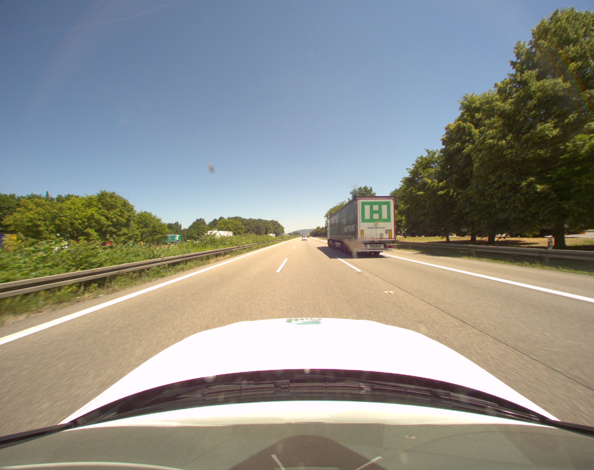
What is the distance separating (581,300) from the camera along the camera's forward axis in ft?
15.9

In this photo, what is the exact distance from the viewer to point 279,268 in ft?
34.9

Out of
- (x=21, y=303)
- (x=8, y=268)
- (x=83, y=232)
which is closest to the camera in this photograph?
(x=21, y=303)

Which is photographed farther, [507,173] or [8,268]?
[507,173]

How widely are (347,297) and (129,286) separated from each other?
6.98m

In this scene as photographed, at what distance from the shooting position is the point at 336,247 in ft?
78.7

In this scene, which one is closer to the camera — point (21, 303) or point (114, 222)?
point (21, 303)

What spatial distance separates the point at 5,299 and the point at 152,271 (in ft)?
13.5

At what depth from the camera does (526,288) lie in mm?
5867

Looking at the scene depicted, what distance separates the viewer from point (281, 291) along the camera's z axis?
615 centimetres

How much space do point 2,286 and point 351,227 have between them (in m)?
15.1

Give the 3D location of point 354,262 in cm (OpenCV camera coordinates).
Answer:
(300, 158, 1245)

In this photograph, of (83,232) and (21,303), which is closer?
(21,303)

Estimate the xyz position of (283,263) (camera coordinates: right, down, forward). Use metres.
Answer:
(-1.00, 1.66, 12.44)

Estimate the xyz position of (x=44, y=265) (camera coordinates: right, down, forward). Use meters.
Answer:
(-6.89, 0.84, 5.96)

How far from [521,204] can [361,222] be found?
10360mm

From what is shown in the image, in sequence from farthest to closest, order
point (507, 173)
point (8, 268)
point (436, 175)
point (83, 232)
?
point (83, 232) > point (436, 175) > point (507, 173) > point (8, 268)

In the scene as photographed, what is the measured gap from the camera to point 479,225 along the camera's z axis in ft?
58.4

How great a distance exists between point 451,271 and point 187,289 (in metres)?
9.62

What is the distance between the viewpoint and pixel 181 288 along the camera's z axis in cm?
678

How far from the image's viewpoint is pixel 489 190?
14622 mm

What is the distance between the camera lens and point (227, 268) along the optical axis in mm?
11178

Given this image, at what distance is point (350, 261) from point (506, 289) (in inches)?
290
